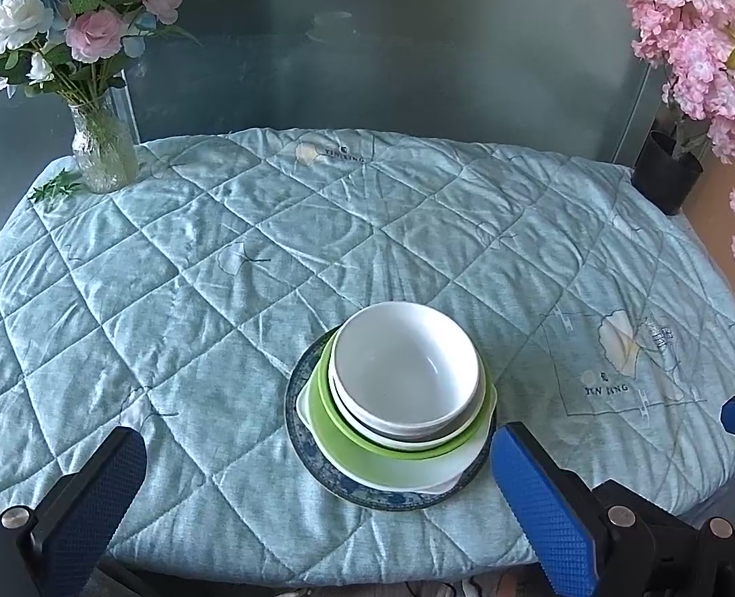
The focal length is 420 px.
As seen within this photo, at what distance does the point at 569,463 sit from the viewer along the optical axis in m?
0.322

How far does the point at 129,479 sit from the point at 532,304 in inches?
16.77

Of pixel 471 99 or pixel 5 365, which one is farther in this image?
pixel 471 99

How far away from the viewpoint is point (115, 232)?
0.444m

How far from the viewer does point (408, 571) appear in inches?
10.26

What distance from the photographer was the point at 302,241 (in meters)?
0.462

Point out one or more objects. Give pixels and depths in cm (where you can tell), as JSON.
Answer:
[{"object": "vase", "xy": [102, 151], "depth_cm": 46.8}, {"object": "pot", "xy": [666, 169]}]

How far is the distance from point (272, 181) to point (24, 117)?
0.561 m

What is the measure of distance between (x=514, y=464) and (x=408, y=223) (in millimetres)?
422

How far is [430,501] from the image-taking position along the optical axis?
284mm

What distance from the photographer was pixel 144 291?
394 millimetres

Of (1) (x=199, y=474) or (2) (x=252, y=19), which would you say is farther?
(2) (x=252, y=19)

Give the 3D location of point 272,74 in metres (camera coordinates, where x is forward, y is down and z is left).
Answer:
(0.680, -0.418, 0.164)

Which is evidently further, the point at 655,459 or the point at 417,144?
the point at 417,144

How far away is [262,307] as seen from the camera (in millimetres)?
399

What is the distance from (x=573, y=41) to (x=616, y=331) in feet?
1.894

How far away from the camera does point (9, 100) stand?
0.506 meters

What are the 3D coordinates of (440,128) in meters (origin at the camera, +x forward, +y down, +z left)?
(0.784, -0.340, -0.153)
